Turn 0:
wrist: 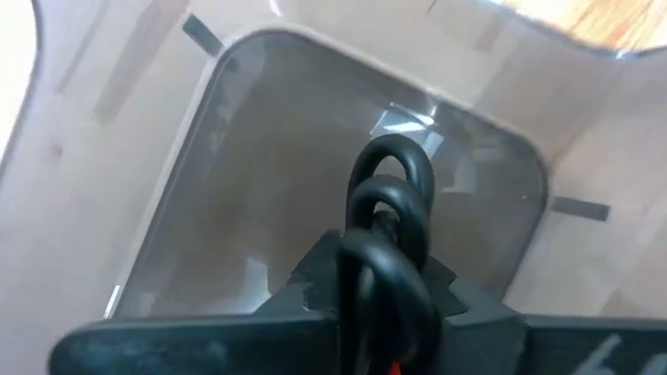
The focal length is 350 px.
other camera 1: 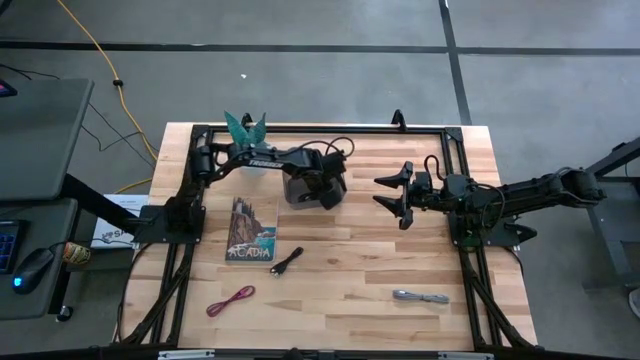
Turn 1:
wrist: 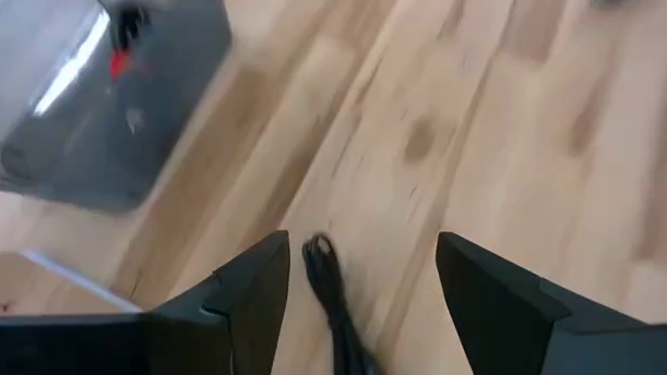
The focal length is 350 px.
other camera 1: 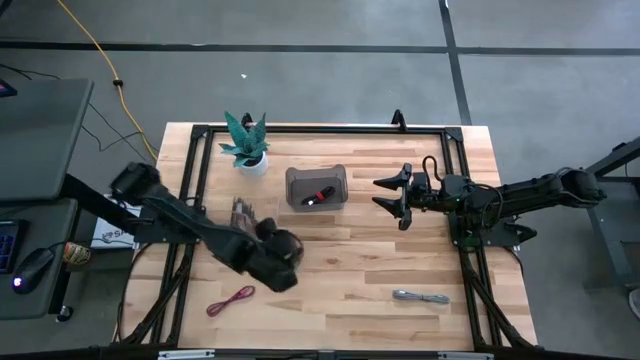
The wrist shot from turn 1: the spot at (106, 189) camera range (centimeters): 21.2
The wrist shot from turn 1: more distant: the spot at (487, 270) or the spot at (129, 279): spot at (129, 279)
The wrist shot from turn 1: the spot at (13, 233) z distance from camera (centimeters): 24.3
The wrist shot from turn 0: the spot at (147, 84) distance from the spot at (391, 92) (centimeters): 7.6
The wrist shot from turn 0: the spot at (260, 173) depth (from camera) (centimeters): 11.3
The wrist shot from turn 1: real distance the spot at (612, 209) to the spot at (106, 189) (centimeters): 32.8
